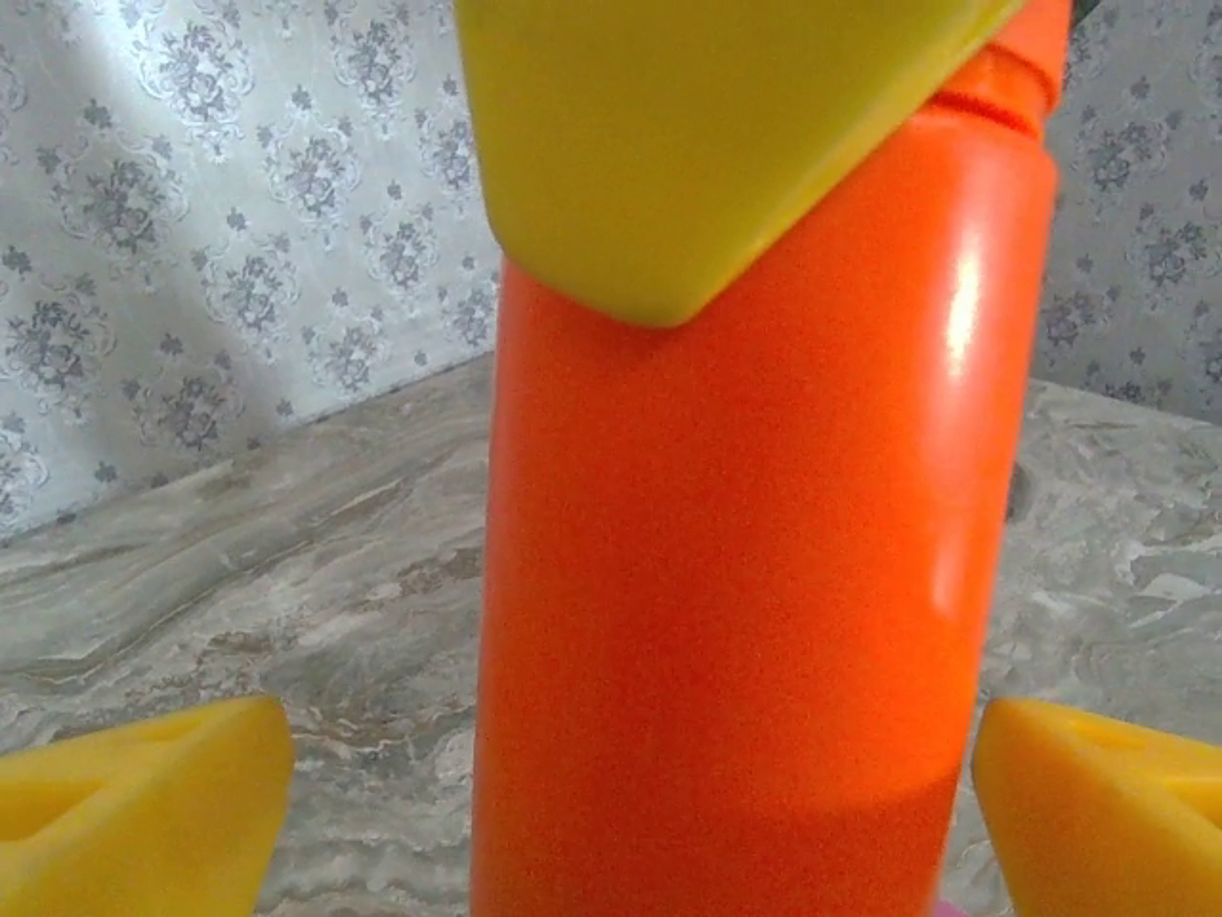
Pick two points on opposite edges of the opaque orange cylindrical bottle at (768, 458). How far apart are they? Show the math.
Actual size ≈ 4.8 cm
Edge pixels: (492, 434), (1008, 479)
Size in pixels = √((1008 - 492)² + (479 - 434)²) = 518 px
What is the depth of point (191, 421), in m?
0.48
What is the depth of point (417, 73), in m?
0.53
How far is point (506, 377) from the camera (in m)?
0.07
